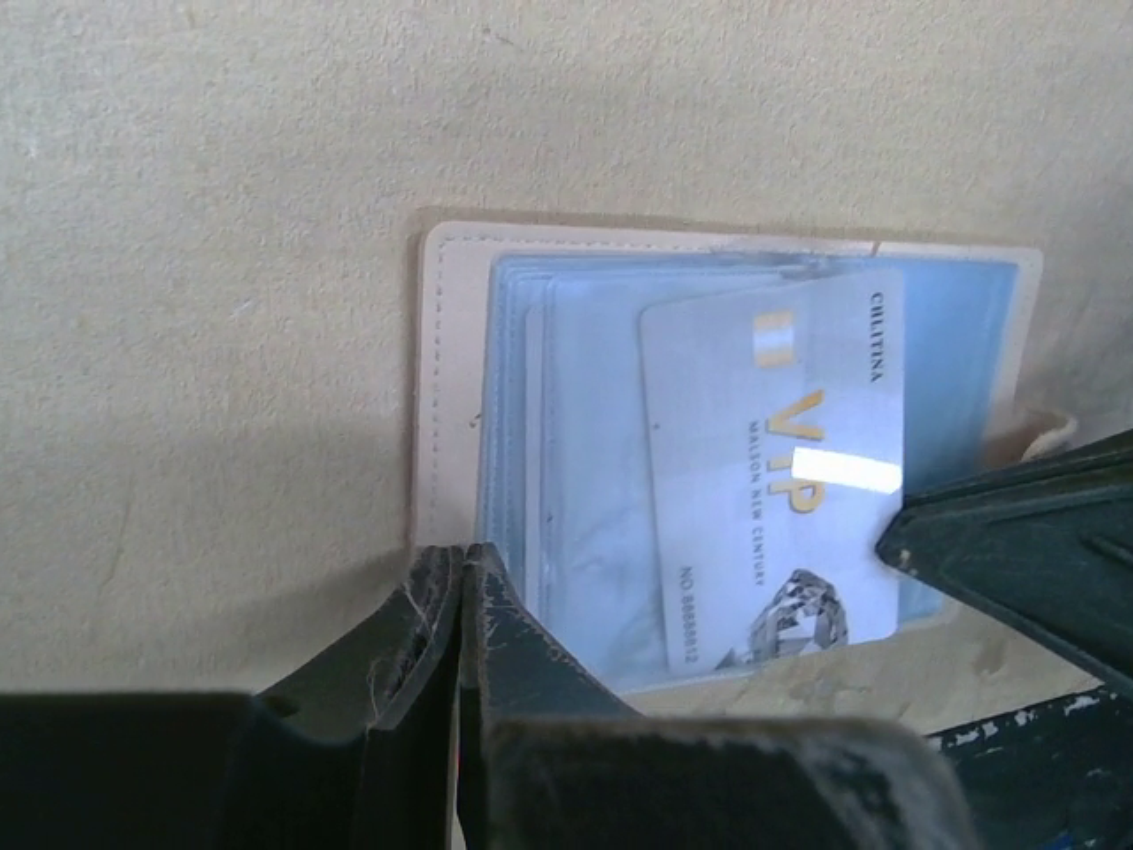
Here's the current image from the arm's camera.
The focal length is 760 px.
<question>What is the longest dimension of the white card at (776, 358)? No need to be exact. Reply in plain English.</question>
<answer>The longest visible dimension of the white card at (776, 358) is 85mm.</answer>
